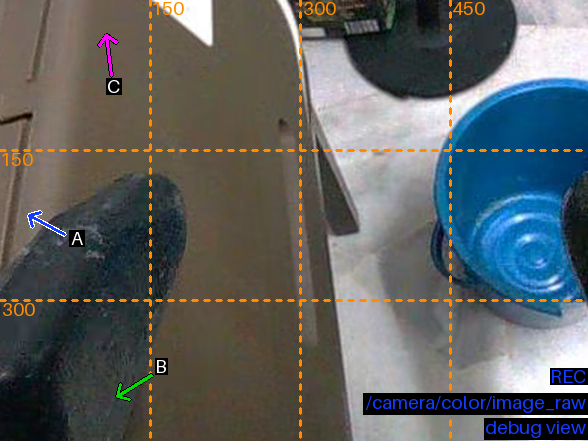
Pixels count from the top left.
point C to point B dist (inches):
7.3
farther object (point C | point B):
point C
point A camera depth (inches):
7.4
